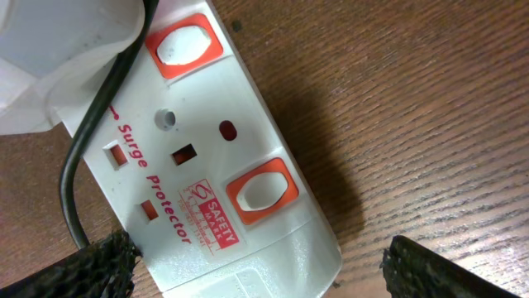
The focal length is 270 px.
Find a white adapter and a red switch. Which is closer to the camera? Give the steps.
White adapter: pixel (50, 57), depth ≈ 6.5 cm
Red switch: pixel (260, 190), depth ≈ 8.9 cm
Comparison: 6.5 < 8.9
Closer to the camera: white adapter
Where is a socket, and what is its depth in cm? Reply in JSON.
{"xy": [207, 149], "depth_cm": 8.8}
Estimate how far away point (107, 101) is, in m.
0.088
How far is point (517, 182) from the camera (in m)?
0.103
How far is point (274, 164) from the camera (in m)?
0.090
